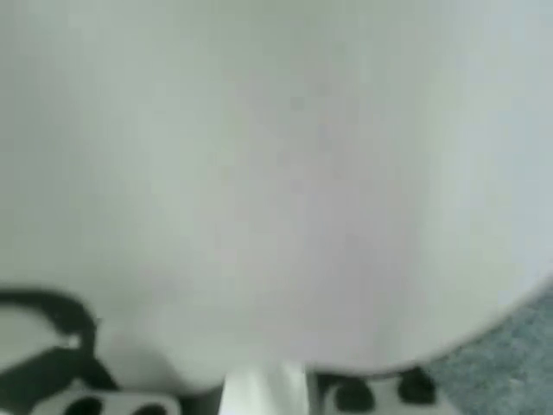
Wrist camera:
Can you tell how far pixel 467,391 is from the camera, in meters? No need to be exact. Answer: About 0.14 m.
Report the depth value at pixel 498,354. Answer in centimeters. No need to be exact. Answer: About 13 cm.
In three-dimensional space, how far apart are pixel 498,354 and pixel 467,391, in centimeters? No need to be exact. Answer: About 2 cm.
